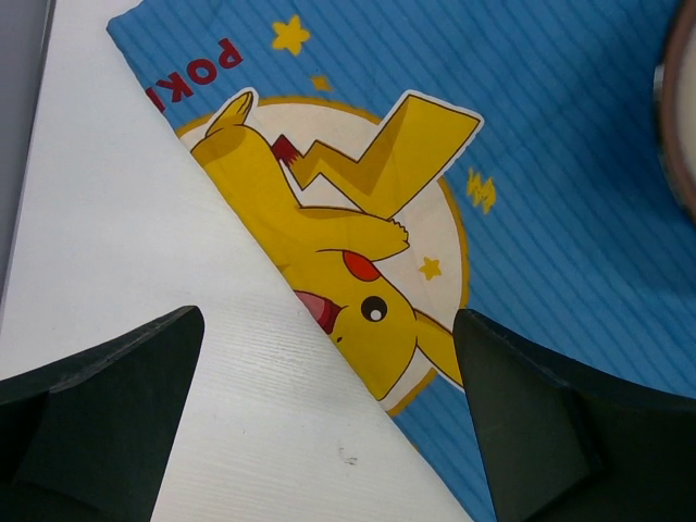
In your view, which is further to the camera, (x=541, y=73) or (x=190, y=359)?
(x=541, y=73)

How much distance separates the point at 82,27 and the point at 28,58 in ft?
0.174

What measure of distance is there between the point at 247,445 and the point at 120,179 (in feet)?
0.731

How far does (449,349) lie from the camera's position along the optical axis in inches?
12.33

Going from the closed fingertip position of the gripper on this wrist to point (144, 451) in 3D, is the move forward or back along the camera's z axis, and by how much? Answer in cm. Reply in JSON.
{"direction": "back", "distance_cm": 4.2}

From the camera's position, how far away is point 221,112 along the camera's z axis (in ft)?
1.007

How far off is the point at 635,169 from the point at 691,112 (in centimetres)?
10.2

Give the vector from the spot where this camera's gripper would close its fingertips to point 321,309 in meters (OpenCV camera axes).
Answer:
(-0.011, 0.013, 0.163)

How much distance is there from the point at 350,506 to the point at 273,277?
184 mm

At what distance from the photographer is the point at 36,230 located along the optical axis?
0.321 meters

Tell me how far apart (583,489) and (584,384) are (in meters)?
0.018

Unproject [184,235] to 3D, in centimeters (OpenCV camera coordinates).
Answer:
(-11.9, -2.5, 31.7)

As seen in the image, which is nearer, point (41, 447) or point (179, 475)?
point (41, 447)

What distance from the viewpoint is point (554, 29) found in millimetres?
295

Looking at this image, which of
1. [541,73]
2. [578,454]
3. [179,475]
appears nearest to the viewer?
[578,454]

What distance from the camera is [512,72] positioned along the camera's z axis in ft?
0.981

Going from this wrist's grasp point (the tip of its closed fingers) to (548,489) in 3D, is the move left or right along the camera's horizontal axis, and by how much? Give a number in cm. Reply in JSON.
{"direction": "right", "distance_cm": 4.5}

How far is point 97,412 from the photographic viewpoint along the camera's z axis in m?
0.087

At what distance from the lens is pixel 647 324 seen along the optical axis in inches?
12.02

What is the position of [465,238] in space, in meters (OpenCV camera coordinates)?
(0.089, -0.021, 0.308)

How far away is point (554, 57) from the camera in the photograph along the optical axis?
0.297 meters

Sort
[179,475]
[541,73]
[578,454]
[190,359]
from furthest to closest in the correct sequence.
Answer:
[179,475]
[541,73]
[190,359]
[578,454]

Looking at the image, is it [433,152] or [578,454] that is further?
[433,152]

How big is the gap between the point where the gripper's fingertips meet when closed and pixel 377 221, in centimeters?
17.0

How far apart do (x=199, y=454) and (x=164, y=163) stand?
0.223 m

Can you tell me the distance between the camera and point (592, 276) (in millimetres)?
305

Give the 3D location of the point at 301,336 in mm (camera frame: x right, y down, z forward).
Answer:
(-31, 51, 318)
